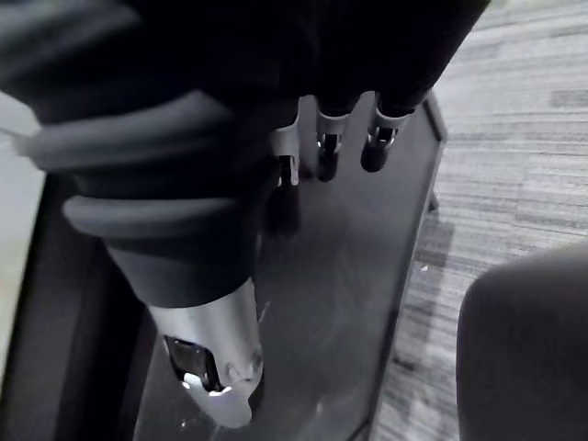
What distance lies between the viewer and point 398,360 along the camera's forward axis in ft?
1.993

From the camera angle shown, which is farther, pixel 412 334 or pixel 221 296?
pixel 412 334

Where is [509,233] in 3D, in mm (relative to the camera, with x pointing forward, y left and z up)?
(533, -428, -7)

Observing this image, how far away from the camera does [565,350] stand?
0.448ft

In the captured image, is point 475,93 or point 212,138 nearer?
point 212,138

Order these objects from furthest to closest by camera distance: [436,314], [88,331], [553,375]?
1. [436,314]
2. [553,375]
3. [88,331]

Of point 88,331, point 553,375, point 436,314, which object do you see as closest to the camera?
point 88,331

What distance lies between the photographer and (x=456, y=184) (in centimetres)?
61.3

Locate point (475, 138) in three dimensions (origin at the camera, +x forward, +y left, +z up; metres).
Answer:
(0.610, -0.414, 0.203)

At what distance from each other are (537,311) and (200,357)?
0.190m

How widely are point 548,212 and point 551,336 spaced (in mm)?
505

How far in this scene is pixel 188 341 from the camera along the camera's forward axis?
0.208 ft

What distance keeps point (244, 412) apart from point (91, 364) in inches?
2.25

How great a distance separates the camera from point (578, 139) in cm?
50.7

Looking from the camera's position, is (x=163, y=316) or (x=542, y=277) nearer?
(x=163, y=316)

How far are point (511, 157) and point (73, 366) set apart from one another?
727 mm

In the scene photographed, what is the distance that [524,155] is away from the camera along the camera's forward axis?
0.547 m

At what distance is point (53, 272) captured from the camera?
0.268ft

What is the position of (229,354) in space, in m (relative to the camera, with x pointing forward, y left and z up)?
(0.066, 0.014, -0.030)

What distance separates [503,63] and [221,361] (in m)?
0.836

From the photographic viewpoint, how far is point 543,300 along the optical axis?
0.517 feet

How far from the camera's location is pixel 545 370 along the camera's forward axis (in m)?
0.146

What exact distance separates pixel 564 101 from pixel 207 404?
2.571 feet
